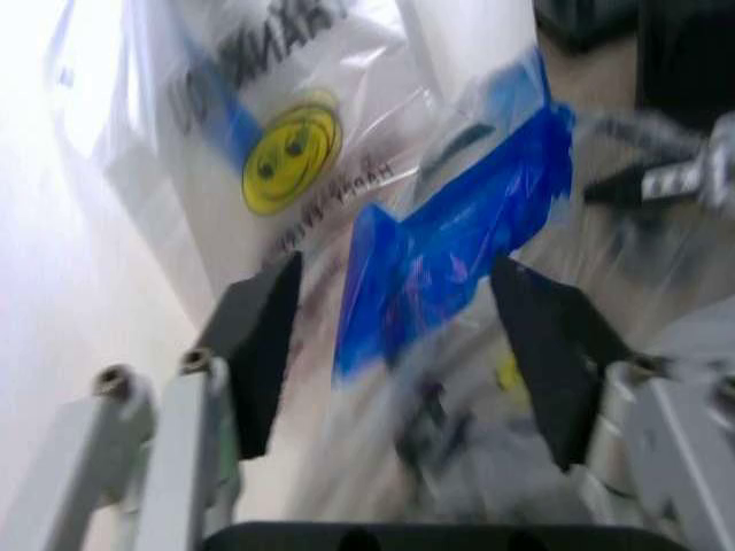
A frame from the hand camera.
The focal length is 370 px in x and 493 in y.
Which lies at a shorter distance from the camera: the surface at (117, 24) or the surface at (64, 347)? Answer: the surface at (117, 24)
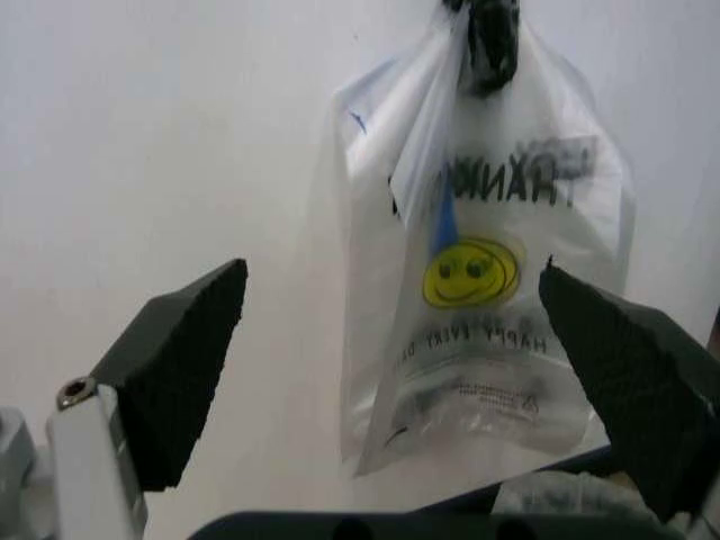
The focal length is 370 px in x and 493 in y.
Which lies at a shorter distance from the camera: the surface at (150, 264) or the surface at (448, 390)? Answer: the surface at (150, 264)
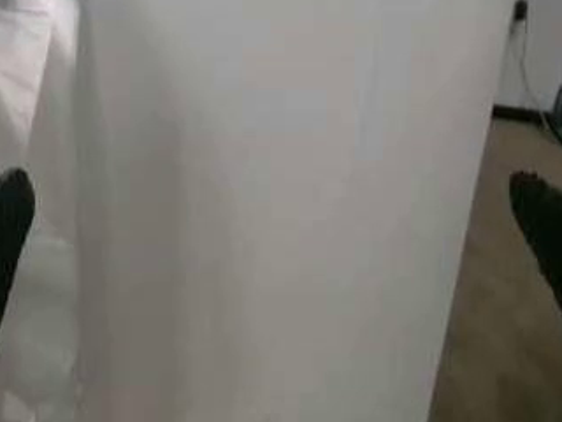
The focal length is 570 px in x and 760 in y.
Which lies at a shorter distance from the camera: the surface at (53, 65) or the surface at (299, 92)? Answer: the surface at (53, 65)
